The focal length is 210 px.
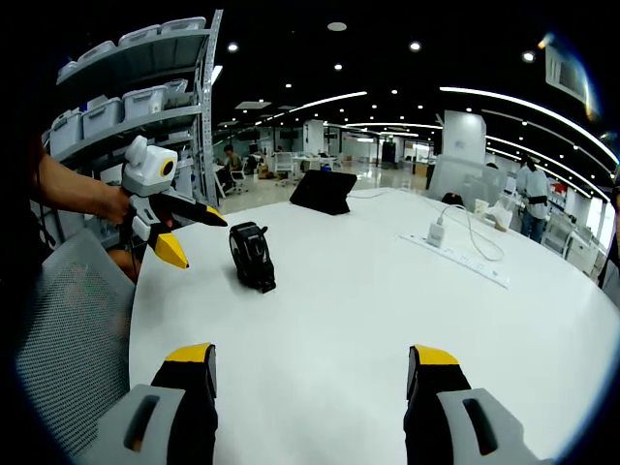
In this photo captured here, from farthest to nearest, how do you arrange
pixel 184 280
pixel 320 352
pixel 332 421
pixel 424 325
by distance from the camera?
pixel 184 280
pixel 424 325
pixel 320 352
pixel 332 421

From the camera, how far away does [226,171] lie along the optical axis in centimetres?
406.2

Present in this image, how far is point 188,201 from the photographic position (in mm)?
283

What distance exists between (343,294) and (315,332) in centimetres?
8.3

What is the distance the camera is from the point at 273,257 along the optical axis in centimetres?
38.6

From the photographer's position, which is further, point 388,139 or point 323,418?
point 388,139

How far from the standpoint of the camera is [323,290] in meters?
0.300

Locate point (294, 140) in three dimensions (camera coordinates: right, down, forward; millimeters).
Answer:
(-484, -2927, 5121)

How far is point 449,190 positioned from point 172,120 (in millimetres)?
1621

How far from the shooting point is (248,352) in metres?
0.198

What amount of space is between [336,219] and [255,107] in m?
5.759

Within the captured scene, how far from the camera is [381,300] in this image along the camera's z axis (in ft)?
0.906

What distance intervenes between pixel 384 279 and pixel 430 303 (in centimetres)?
8.9

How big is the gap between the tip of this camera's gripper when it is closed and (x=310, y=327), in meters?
0.115

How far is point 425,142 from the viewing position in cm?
461.5

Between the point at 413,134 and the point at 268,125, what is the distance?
13.359 ft

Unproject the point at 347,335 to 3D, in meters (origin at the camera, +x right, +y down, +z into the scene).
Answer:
(0.041, 0.104, 0.223)

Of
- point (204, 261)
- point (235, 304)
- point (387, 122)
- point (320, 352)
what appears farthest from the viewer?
point (387, 122)

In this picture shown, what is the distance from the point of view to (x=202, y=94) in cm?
70.4

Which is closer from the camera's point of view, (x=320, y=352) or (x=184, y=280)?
(x=320, y=352)

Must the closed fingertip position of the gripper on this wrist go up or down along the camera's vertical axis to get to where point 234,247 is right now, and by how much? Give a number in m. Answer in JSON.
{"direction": "up", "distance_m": 0.061}

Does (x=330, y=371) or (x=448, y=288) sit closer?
(x=330, y=371)

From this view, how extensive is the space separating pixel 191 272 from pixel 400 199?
84.3 cm

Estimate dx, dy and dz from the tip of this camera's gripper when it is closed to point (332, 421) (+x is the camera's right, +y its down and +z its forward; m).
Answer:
(0.014, 0.091, 0.004)

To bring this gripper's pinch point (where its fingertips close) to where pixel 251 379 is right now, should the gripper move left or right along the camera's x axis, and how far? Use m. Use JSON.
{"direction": "left", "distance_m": 0.065}

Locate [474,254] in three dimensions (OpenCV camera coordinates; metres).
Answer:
(0.399, 0.018, 0.391)

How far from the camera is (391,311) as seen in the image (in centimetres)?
25.4
